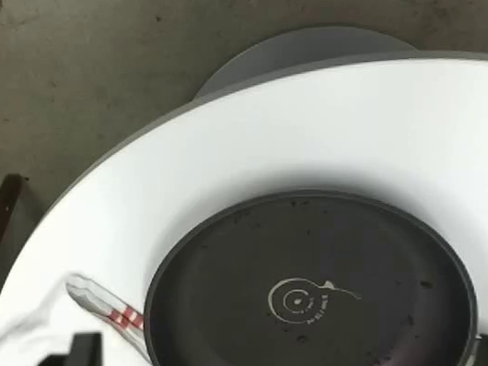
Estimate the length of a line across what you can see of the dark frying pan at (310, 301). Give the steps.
True size: about 32.0 cm
Edges: (145, 318), (476, 318)
Size in pixels = 476 - 145 = 331 px
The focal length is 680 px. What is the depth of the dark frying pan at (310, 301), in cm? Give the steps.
Depth = focal length * true size / size in pixels = 680 * 32.0 / 331 = 65.7 cm
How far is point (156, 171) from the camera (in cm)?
65.4
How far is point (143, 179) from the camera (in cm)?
66.1
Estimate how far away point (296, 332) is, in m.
0.733
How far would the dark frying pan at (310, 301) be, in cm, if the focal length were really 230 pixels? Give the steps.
Depth = focal length * true size / size in pixels = 230 * 32.0 / 331 = 22.2 cm
